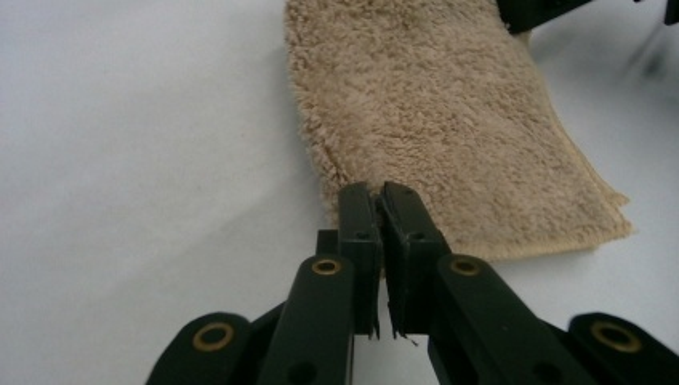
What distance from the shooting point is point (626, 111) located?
20.0cm

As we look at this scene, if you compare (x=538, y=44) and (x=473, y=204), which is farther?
(x=538, y=44)

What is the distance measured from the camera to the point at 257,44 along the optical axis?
16.2cm

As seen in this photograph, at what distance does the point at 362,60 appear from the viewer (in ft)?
0.453

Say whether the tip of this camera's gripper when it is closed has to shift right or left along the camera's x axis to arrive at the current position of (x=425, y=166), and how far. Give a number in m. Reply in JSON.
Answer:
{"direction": "right", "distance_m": 0.020}

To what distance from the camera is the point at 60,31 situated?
142 millimetres

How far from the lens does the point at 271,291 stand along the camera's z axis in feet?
0.377

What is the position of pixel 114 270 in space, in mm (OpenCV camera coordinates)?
(-70, 24, 108)

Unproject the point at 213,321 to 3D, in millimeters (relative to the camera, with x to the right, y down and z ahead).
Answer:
(-22, 23, 61)

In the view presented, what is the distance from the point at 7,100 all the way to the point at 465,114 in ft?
0.559

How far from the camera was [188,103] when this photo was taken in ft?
0.458

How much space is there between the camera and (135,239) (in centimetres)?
11.3

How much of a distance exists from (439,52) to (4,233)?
0.556ft

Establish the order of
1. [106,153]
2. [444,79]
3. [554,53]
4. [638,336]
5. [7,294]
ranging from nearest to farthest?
1. [638,336]
2. [7,294]
3. [106,153]
4. [444,79]
5. [554,53]

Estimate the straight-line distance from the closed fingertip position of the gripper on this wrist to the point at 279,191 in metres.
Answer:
0.038

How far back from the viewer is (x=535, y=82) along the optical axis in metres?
0.159

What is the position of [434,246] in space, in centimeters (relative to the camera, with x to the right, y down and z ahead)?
(2.0, 1.1, 7.3)

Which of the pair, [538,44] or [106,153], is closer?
[106,153]

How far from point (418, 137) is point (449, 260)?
6.6 centimetres

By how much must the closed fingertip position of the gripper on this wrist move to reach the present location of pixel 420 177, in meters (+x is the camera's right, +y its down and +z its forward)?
(0.018, -0.013, 0.005)

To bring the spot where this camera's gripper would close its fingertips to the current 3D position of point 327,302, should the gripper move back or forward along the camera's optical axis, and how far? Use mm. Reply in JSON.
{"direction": "back", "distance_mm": 54}

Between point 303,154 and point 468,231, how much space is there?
69mm

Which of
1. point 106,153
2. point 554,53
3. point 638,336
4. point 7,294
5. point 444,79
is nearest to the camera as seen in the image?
point 638,336

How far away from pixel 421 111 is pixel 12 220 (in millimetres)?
142

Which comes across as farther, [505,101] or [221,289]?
[505,101]

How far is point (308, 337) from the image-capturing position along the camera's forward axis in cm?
5.3

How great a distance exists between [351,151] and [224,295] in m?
0.062
